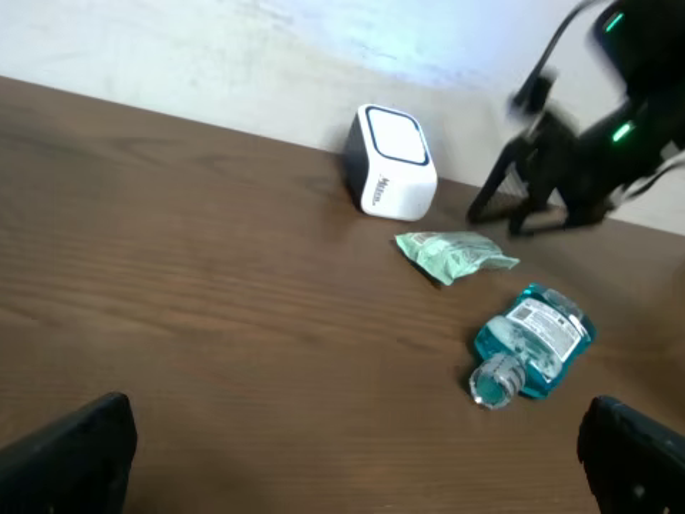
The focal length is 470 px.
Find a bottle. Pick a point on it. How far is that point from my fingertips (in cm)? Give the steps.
Where the fingertips would meet: at (350, 422), depth ≈ 9.5 cm
Bottle: at (530, 341), depth ≈ 36.4 cm
Ahead = object depth - fingertip depth = 36.4 - 9.5 = 26.9 cm
Right of the fingertips ≈ 13.9 cm
Down from the fingertips ≈ 3.2 cm
Total distance = √(ahead² + right² + down²) = √(26.9² + 13.9² + 3.2²) = 30.4 cm
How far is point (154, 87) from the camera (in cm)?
51.1
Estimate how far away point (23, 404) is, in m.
0.228
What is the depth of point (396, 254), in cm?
46.9
